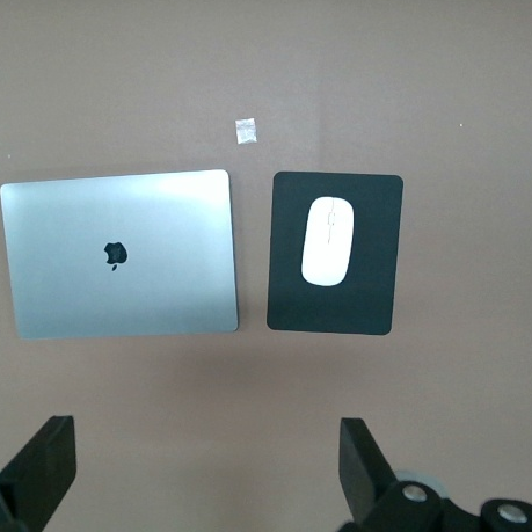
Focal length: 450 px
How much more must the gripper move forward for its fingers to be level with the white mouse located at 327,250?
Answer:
41.9 centimetres
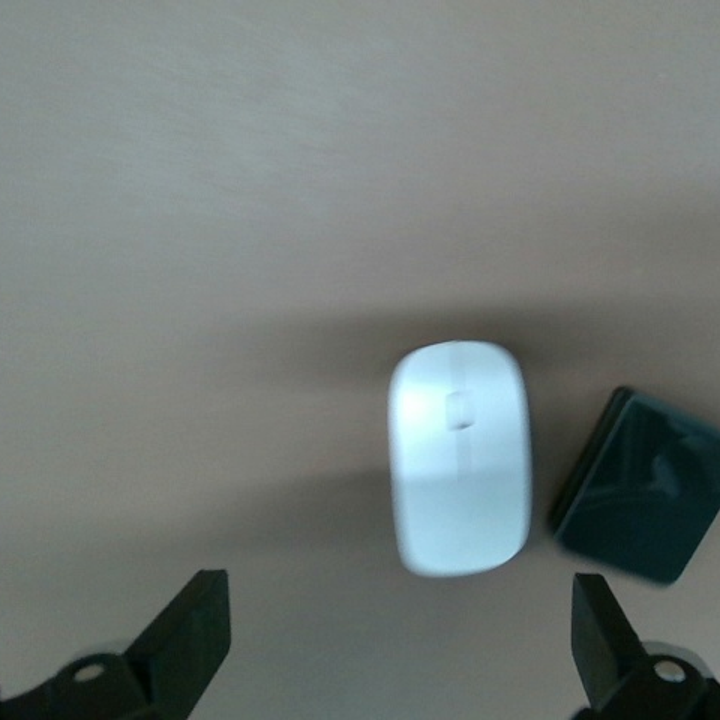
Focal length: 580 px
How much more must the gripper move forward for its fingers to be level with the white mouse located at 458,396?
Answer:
9.7 centimetres
